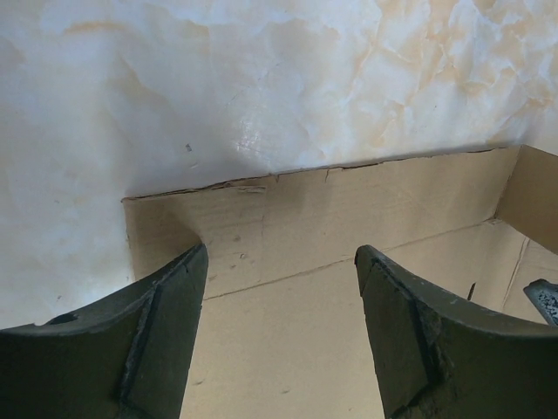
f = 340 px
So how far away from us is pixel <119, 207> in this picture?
13.2 centimeters.
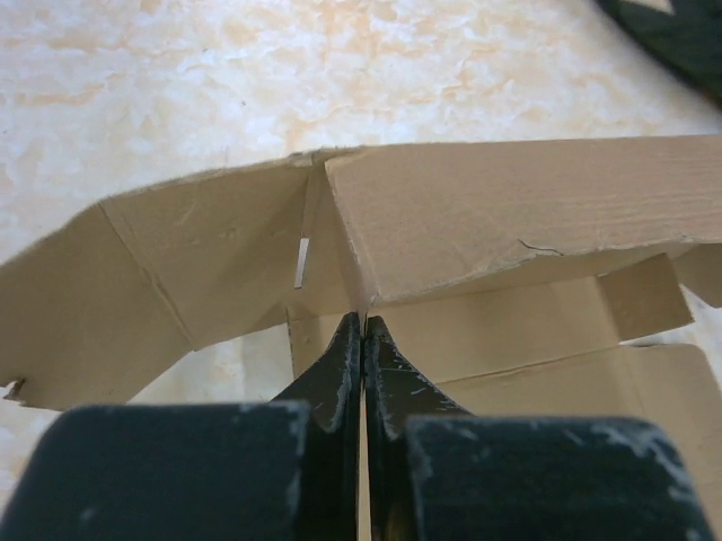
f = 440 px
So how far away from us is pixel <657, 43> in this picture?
44.6 centimeters.
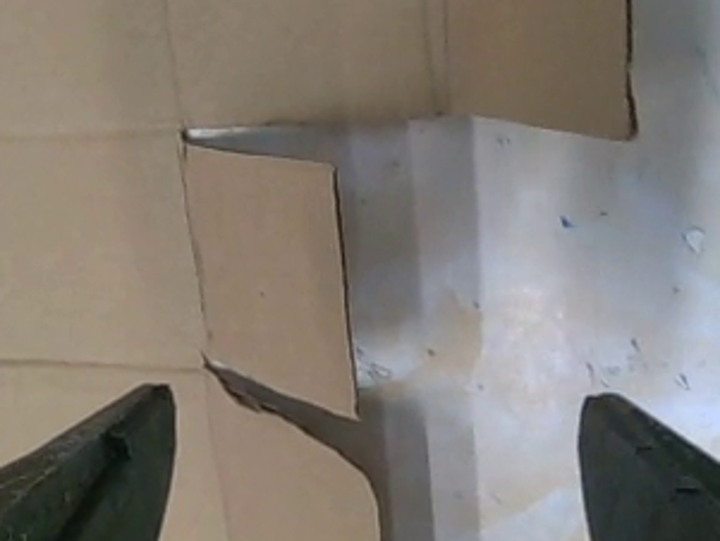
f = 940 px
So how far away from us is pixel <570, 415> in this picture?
21.0 centimeters.
